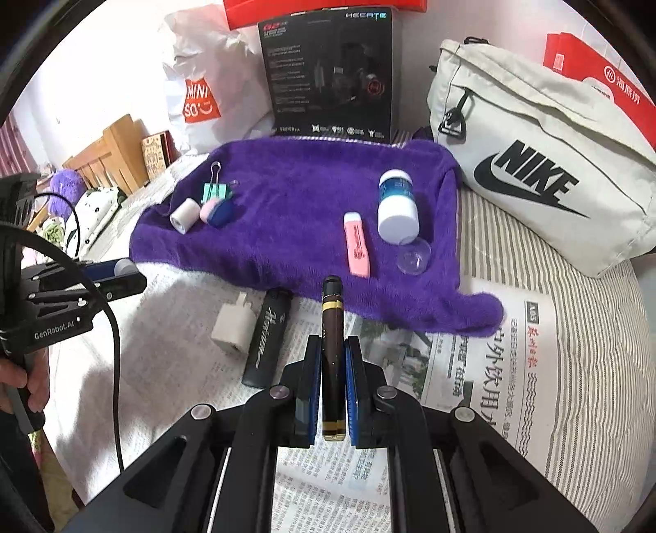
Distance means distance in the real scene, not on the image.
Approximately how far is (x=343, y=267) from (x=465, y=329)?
0.109m

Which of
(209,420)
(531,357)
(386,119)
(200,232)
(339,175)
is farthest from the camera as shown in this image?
(386,119)

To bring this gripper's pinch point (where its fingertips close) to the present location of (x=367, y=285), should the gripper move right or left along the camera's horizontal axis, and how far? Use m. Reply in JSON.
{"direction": "right", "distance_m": 0.021}

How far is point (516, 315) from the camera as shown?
6.51 inches

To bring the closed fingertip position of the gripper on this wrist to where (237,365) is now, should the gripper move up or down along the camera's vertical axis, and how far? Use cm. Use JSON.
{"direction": "down", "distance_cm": 2.8}

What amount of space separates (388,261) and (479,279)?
0.085 metres

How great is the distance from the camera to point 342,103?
325mm

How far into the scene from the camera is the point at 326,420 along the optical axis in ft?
0.312

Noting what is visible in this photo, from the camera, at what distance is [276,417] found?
6.9 cm

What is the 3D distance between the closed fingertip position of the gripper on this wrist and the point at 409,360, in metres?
0.065

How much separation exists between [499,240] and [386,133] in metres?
0.242

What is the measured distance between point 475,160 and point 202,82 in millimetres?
400

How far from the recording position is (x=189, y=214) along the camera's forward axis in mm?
249

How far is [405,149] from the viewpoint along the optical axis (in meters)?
0.268

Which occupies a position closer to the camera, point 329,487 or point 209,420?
point 209,420

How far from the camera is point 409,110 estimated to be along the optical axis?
365 mm

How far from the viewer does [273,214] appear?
0.260 metres

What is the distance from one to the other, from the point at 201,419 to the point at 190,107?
46.1cm

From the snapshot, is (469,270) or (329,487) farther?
(469,270)

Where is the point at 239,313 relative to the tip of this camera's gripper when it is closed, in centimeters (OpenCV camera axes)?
(-6.7, -1.2, 3.8)

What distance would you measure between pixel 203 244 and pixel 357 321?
146mm

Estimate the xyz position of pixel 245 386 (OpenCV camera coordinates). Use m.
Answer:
(-0.062, 0.076, 0.159)

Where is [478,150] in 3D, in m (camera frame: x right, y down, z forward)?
(0.162, -0.145, 0.222)

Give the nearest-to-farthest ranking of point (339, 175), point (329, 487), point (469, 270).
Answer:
point (329, 487), point (469, 270), point (339, 175)

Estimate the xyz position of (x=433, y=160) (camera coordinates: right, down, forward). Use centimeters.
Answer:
(11.7, -13.8, 25.5)

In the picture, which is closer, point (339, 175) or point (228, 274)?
point (228, 274)

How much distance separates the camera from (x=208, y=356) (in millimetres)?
174
